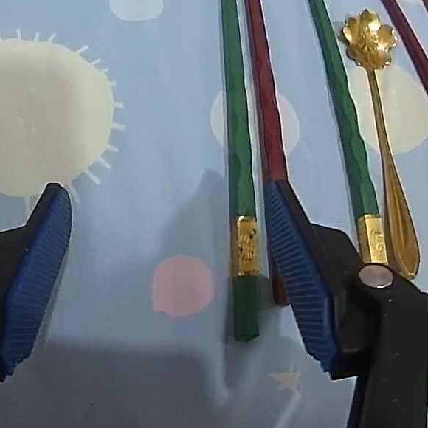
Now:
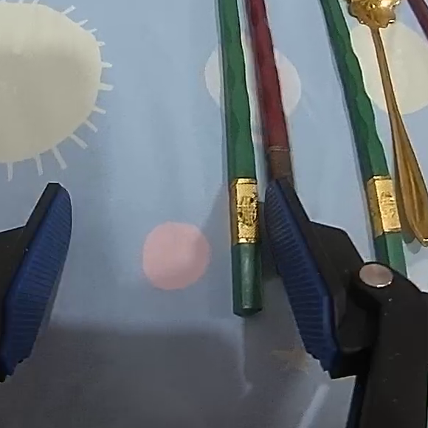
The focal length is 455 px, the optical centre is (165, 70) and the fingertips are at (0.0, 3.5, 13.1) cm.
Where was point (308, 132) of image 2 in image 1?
[305, 171]
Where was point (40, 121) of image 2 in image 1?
[56, 158]
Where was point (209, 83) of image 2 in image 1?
[215, 125]
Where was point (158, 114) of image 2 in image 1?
[166, 154]
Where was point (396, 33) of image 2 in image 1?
[391, 75]
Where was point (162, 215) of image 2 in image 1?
[169, 248]
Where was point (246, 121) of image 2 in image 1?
[247, 161]
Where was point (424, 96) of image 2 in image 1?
[415, 136]
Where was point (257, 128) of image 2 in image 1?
[258, 168]
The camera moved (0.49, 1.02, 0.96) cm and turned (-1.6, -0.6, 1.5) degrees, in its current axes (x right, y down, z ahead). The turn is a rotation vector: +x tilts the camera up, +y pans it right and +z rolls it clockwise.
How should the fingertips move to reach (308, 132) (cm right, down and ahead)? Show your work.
In image 1: (305, 171)
Lens distortion: too large to triangulate
Depth by eye ≈ 14.5 cm
Right of the camera ≈ 4.7 cm
Down from the camera ≈ 2.1 cm
From the fingertips = (right, down, depth) - fingertips = (4.7, 2.1, 14.5) - (0.0, 3.5, 13.1) = (4.7, -1.4, 1.4) cm
Between the fingers? no
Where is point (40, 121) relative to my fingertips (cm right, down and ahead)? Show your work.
In image 1: (56, 158)
Lens distortion: too large to triangulate
Depth by eye ≈ 13.8 cm
Right of the camera = (x - centre x) * depth / focal length = (40 - 165) * 13.8 / 455 = -3.8 cm
Down from the camera = (y - centre y) * depth / focal length = (121 - 70) * 13.8 / 455 = 1.5 cm
From the fingertips = (right, down, depth) - fingertips = (-3.8, 1.5, 13.8) - (0.0, 3.5, 13.1) = (-3.8, -2.0, 0.7) cm
Between the fingers? maybe
